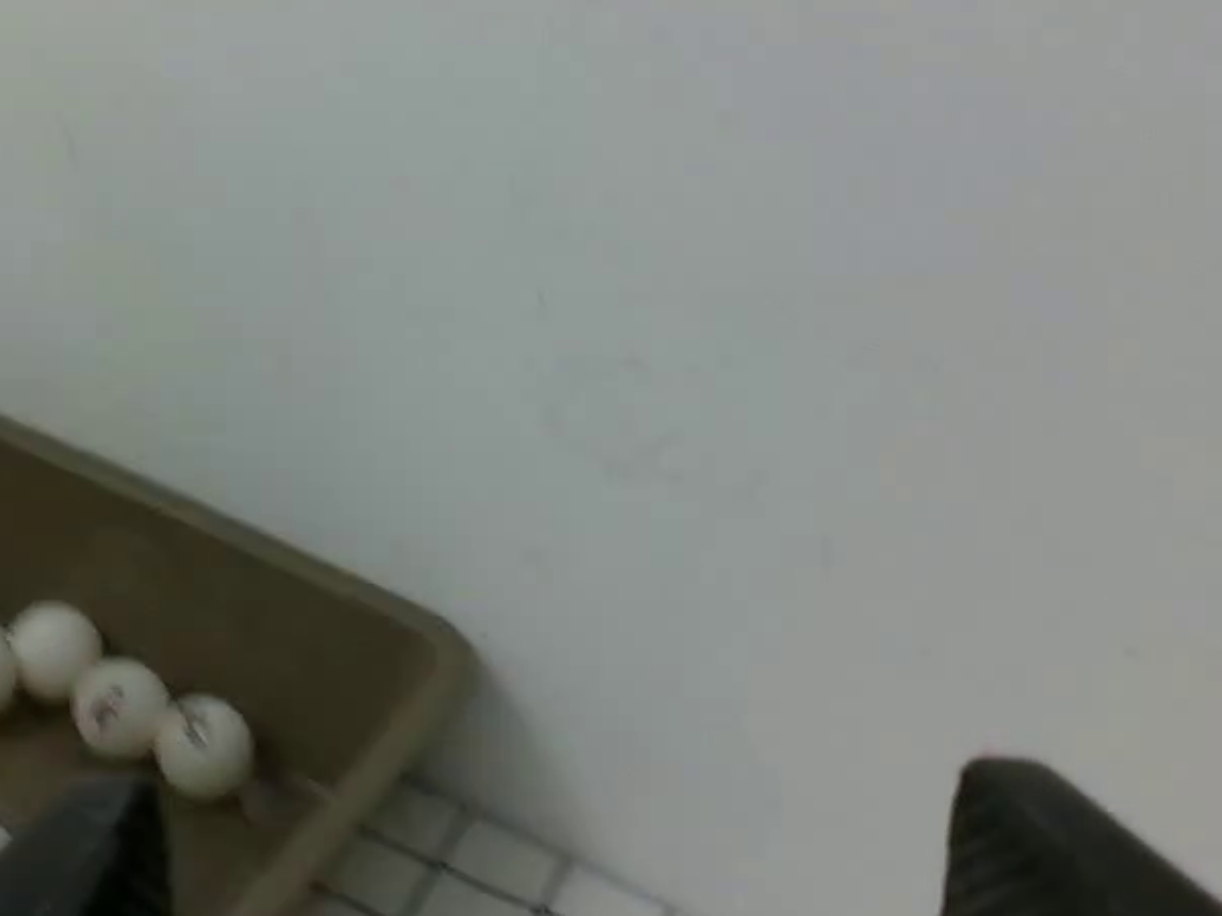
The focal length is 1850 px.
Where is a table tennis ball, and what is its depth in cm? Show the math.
Position in the image: (123, 696)
Edges: (96, 751), (138, 661)
Apparent size = sqrt((138 - 96)^2 + (751 - 661)^2) = 99 px
True size ≈ 3.9 cm
Distance = focal length * true size / apparent size = 1850 * 3.9 / 99 = 72.9 cm
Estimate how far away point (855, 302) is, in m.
0.587
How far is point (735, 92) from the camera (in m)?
0.568
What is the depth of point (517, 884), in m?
0.789
